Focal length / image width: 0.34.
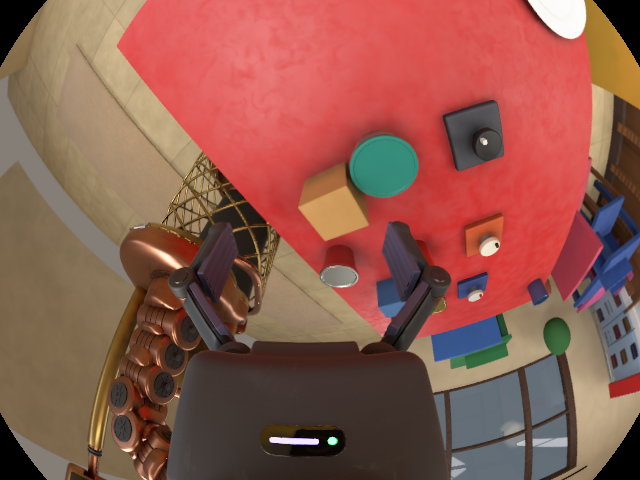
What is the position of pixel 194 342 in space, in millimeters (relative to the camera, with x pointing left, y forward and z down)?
(276, 391, 226)

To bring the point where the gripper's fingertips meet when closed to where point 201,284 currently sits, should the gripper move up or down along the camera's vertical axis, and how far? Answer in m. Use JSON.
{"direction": "down", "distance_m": 0.026}

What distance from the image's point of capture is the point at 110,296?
2.287m

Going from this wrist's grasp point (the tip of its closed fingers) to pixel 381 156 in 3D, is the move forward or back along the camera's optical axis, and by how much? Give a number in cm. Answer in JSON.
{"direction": "forward", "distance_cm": 15.1}

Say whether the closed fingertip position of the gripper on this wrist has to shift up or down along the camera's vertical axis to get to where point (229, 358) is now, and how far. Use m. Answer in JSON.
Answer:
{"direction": "down", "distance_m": 0.035}

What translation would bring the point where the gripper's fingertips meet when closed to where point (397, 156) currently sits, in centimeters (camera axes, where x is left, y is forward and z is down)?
(-11.7, 14.8, -11.7)

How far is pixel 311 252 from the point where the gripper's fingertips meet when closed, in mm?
404

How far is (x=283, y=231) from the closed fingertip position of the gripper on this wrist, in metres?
0.365

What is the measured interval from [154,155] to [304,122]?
1.370 metres

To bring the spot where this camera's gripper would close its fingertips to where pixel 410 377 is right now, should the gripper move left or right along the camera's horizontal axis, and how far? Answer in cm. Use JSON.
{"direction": "right", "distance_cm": 3.0}

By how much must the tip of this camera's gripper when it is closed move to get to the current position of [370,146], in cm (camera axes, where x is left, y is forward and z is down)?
(-7.6, 14.2, -12.7)

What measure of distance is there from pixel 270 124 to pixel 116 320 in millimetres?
3993

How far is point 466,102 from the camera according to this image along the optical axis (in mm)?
249

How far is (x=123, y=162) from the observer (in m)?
1.100

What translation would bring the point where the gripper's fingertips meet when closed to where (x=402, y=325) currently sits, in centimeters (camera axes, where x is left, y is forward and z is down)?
(-3.8, -6.3, 3.4)

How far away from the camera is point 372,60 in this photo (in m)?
0.232

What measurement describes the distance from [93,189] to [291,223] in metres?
2.378

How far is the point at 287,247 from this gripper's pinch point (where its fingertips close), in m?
1.543

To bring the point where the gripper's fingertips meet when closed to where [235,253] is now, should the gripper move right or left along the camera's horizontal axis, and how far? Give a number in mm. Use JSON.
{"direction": "left", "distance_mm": 48}

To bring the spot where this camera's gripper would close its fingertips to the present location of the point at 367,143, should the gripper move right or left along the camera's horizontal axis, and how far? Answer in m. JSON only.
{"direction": "right", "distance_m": 0.071}
